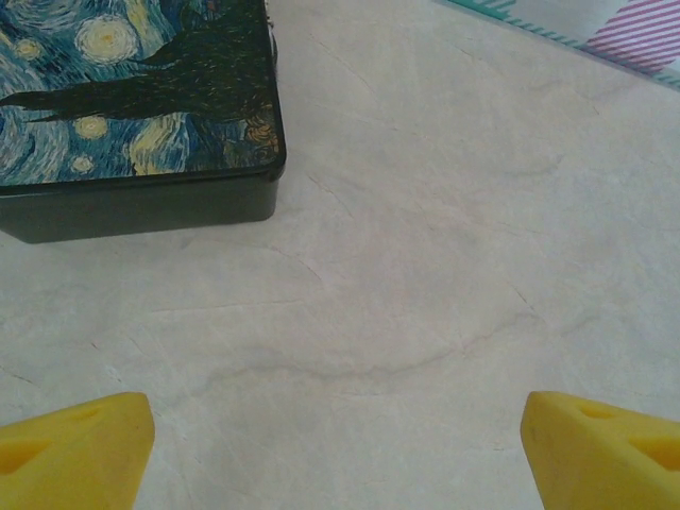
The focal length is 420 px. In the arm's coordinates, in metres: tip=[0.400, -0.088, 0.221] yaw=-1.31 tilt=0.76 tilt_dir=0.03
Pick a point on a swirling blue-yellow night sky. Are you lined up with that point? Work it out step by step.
Swirling blue-yellow night sky: pixel (145, 141)
Spot straight below the gripper: (272, 390)
Gap right in the image ≈ -0.078 m
Gap up in the image ≈ 0.127 m
Image right, in the arm's axes = (cos(yaw), sin(yaw)) = (cos(-1.31), sin(-1.31)) = (0.258, -0.966)
Image up, in the arm's axes = (-sin(yaw), cos(yaw)) = (0.966, 0.258)
Move = gap right × image right + gap up × image up = -0.078 × (0.258, -0.966) + 0.127 × (0.966, 0.258) = (0.103, 0.108) m
Goal = tip + move = (0.400, -0.088) + (0.103, 0.108) = (0.503, 0.020) m
Length of the move = √(0.103² + 0.108²) = 0.149 m
Lined up (within 0.02 m)? 0.149 ≥ 0.02, so no
